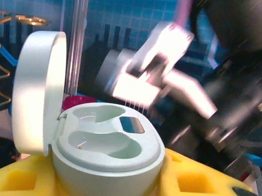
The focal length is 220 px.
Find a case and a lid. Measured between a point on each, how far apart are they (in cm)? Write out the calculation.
Case: at (105, 156), depth ~ 6.4 cm
Lid: at (40, 93), depth ~ 5.4 cm
Gap across the image ~ 2.5 cm
Depth gap = 6.4 - 5.4 = 1.0 cm
Distance = sqrt(gap across the image**2 + depth gap**2) = sqrt(2.5**2 + 1.0**2) = 2.7 cm
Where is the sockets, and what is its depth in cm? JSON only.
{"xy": [110, 141], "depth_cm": 7.3}
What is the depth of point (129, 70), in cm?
14.1
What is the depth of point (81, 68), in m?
0.92
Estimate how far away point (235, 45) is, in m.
0.17
